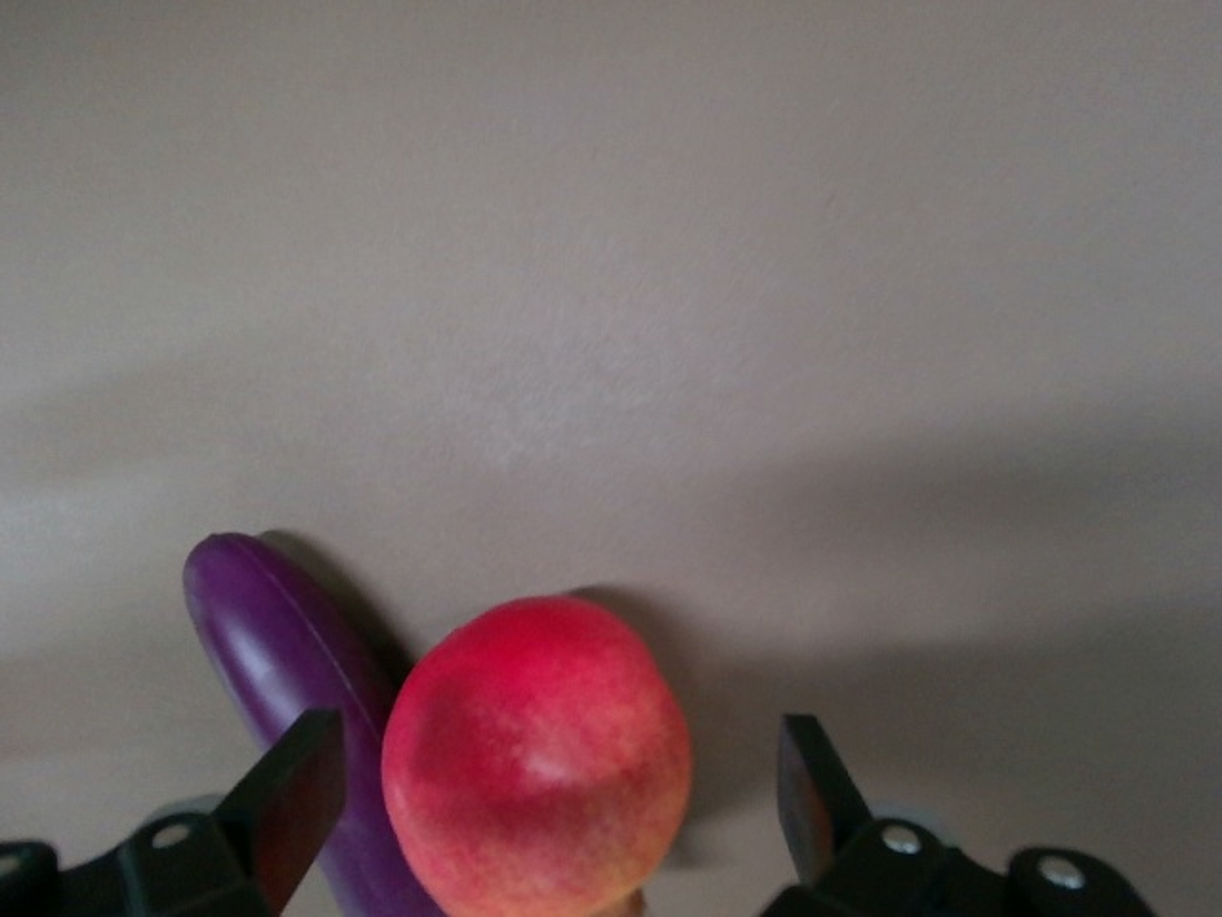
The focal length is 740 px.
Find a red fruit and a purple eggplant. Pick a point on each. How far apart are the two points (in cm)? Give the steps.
Red fruit: pixel (537, 753), depth ≈ 15.9 cm
Purple eggplant: pixel (287, 654), depth ≈ 21.5 cm
Offset in the image plane ≈ 7.9 cm
Depth offset = 21.5 − 15.9 = 5.6 cm
Straight-line distance = √(offset in the image plane² + depth offset²) = √(7.9² + 5.6²) = 9.7 cm
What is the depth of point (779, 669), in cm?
20.9
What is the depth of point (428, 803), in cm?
16.3
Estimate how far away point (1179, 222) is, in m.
0.180
